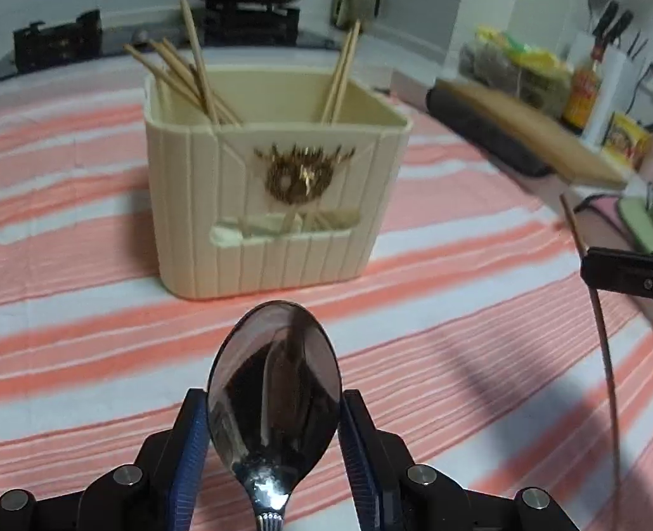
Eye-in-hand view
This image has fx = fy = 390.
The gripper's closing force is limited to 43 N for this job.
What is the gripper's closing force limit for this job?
The closing force limit is 43 N.
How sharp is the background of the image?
Somewhat soft and blurry.
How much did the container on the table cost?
The photo can't tell me its price.
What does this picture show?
A black gripper holds a shiny metal spoon over a striped tablecloth, with a cream container holding wooden sticks behind it and kitchen items in the background.
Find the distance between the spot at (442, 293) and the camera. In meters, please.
approximately 0.313 m
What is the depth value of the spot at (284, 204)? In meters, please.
approximately 0.226 m
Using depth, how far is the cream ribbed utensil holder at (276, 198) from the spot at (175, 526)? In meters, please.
approximately 0.185 m
